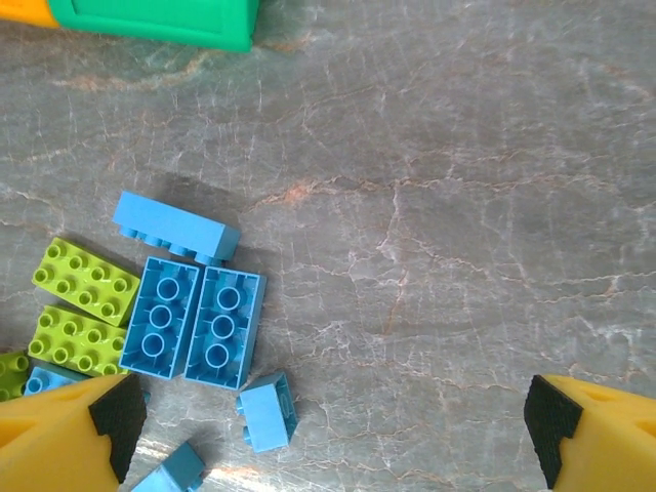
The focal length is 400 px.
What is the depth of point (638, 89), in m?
0.247
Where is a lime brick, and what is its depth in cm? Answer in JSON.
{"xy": [72, 274], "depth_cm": 24.4}
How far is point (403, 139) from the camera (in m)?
0.252
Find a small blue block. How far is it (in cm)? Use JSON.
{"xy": [165, 226], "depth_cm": 22.2}
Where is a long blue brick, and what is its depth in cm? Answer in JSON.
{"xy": [160, 328], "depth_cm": 22.9}
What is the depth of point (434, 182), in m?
0.247
